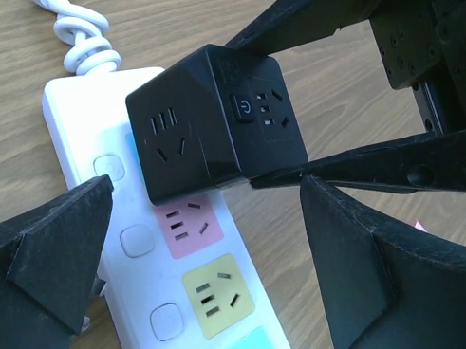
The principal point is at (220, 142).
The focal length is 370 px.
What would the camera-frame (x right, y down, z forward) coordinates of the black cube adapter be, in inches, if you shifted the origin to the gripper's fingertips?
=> (0.1, -0.9, 0.0)
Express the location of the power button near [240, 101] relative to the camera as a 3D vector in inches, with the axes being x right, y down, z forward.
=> (0.3, -0.7, 6.1)
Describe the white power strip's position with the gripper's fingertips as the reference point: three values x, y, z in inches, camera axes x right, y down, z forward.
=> (-0.4, 2.5, 1.5)
